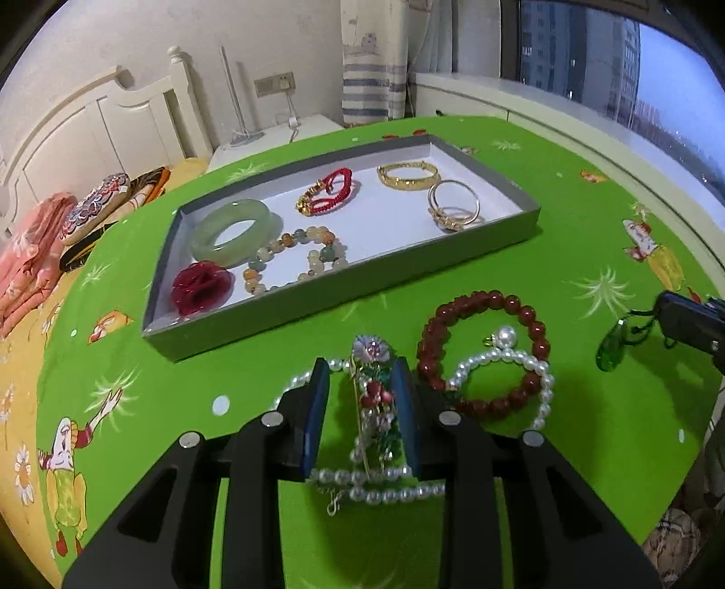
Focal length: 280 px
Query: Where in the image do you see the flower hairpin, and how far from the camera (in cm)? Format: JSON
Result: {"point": [374, 390], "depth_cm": 12}
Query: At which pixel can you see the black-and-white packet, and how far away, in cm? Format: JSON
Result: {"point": null, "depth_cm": null}
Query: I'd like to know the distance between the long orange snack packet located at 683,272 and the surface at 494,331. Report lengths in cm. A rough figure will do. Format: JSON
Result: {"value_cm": null}
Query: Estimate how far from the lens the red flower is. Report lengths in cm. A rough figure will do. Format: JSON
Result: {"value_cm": 17}
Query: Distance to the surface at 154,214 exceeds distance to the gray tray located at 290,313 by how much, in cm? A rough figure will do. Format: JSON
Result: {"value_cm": 15}
